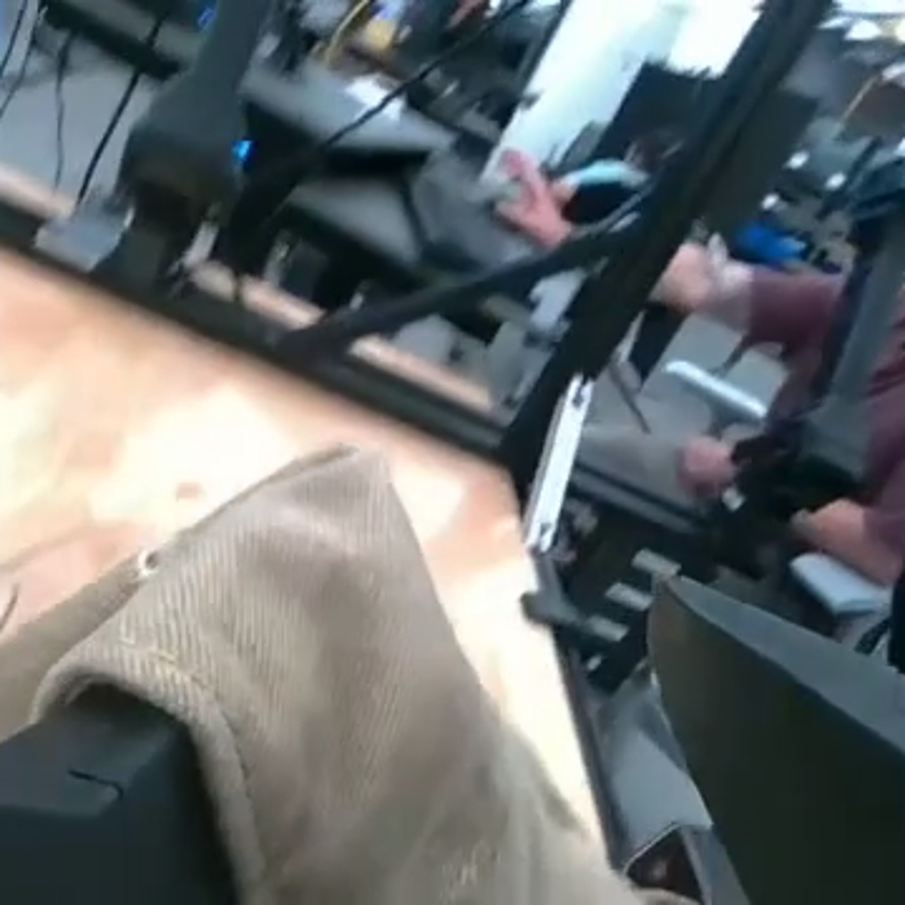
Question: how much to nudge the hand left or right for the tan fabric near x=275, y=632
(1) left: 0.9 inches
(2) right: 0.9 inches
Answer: (1) left: 0.9 inches

